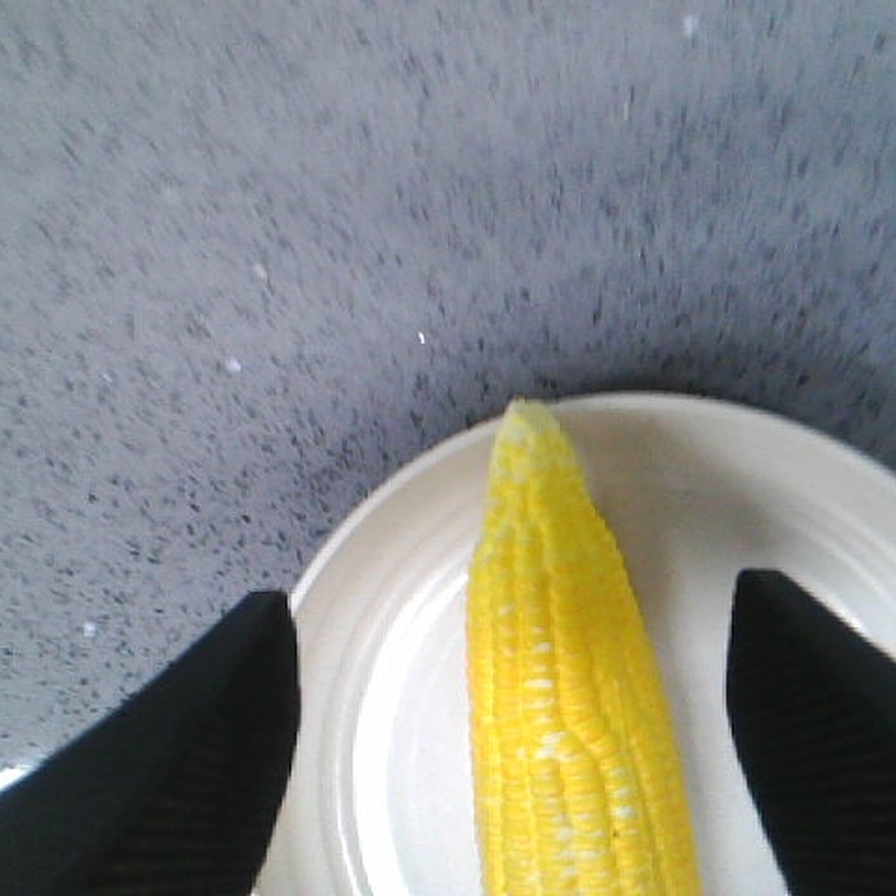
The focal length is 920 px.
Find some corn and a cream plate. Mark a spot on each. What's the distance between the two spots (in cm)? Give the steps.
Corn: pixel (581, 803), depth ≈ 19.1 cm
Cream plate: pixel (710, 490), depth ≈ 23.0 cm
Difference across the image ≈ 7.1 cm
Depth difference = 23.0 − 19.1 = 3.9 cm
Distance = √(difference across the image² + depth difference²) = √(7.1² + 3.9²) = 8.1 cm
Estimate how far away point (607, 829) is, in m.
0.191
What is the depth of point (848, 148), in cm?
24.4
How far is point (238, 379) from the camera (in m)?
0.271
